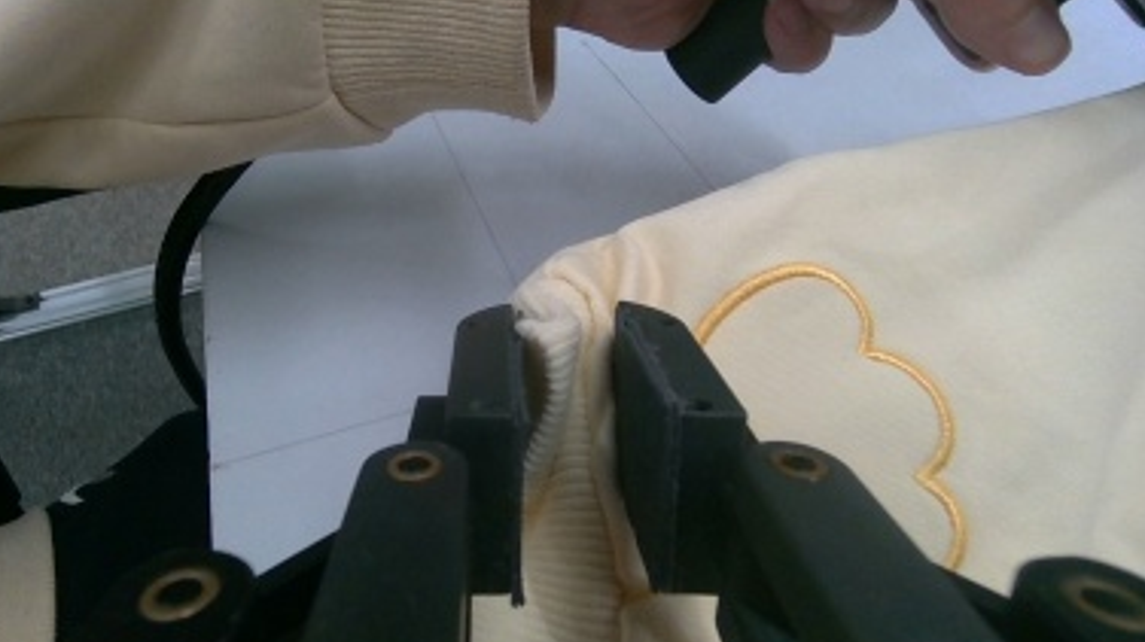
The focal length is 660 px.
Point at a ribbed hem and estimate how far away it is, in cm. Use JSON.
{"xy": [436, 47], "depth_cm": 17.3}
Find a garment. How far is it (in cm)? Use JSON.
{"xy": [98, 71], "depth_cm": 17.6}
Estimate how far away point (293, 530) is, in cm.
18.0
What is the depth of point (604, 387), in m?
0.099
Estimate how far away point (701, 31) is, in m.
0.193
